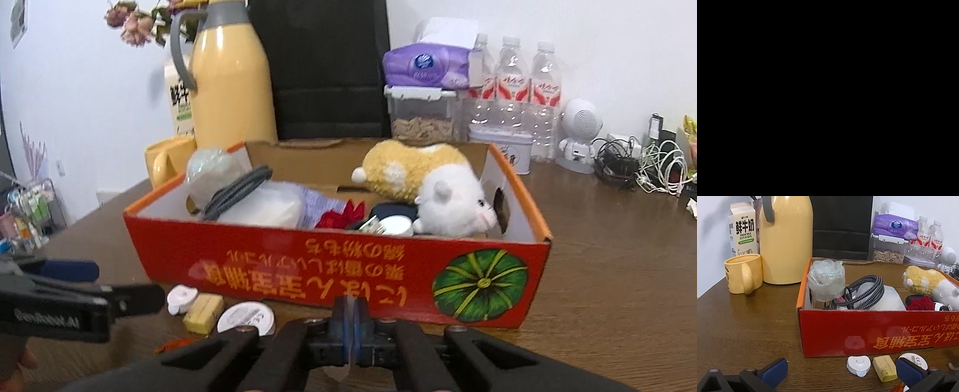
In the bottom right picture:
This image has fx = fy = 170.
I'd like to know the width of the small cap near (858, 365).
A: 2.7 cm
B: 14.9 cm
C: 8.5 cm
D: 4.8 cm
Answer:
A
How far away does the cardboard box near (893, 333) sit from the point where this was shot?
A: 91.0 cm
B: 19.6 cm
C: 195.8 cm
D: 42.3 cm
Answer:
B
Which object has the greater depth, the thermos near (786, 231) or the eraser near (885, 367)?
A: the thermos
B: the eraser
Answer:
A
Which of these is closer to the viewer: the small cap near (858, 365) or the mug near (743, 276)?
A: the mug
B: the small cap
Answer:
B
